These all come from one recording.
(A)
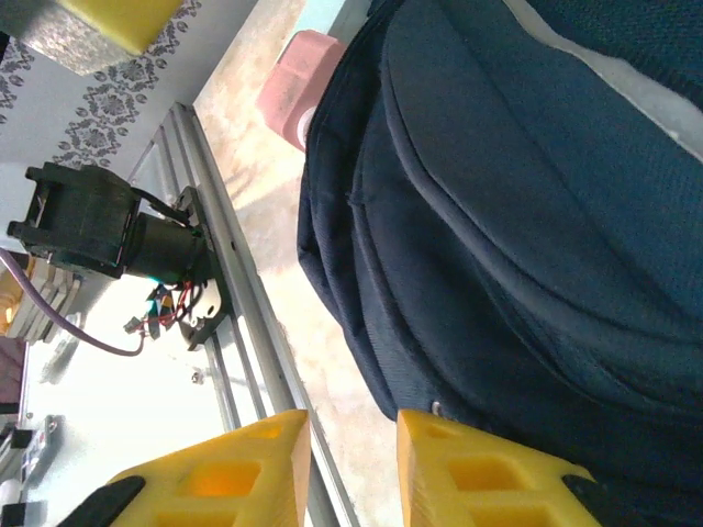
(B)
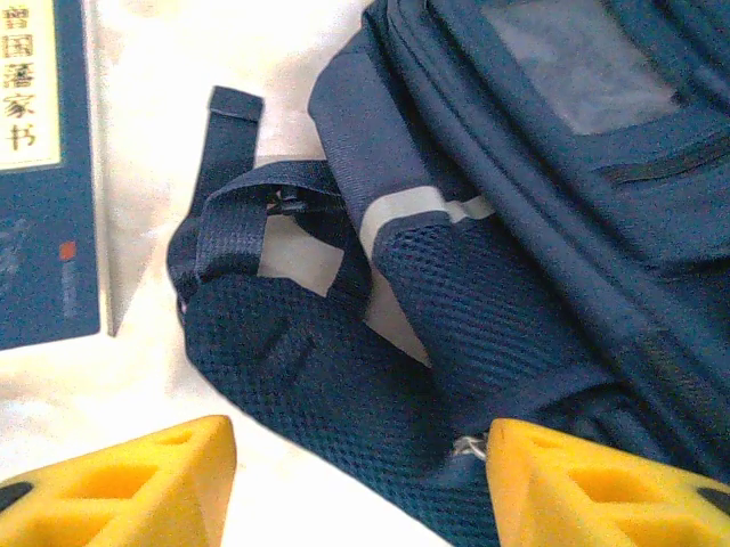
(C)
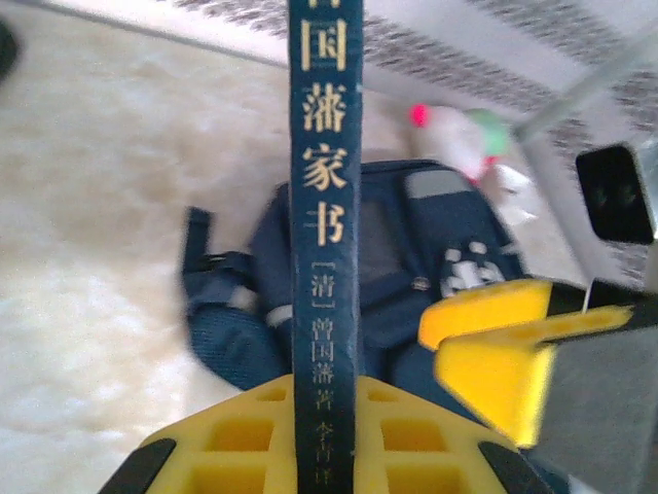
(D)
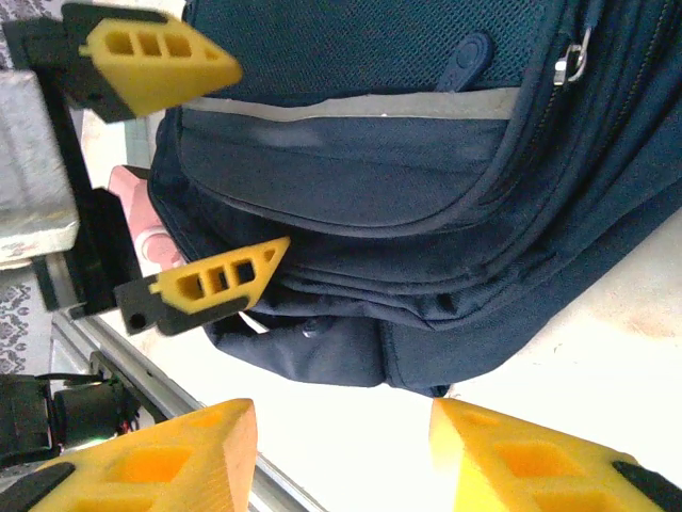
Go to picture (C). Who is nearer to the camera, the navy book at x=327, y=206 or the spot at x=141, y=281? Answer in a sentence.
Comparing the navy book at x=327, y=206 and the spot at x=141, y=281, the smaller distance from the camera belongs to the navy book at x=327, y=206.
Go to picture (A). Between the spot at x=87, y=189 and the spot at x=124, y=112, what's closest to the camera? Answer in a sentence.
Checking the spot at x=87, y=189 against the spot at x=124, y=112, the one with less depth is the spot at x=87, y=189.
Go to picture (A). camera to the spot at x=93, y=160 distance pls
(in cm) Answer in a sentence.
The distance between the lens and the spot at x=93, y=160 is 64.9 cm.
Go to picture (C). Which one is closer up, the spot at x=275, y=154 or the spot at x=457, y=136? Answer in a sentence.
Weighing the spot at x=275, y=154 against the spot at x=457, y=136 for camera distance, the nearer is the spot at x=275, y=154.
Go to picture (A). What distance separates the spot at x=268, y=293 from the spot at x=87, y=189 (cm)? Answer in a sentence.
Between the spot at x=268, y=293 and the spot at x=87, y=189, the distance is 17.1 cm.
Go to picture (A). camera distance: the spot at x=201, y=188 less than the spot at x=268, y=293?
no
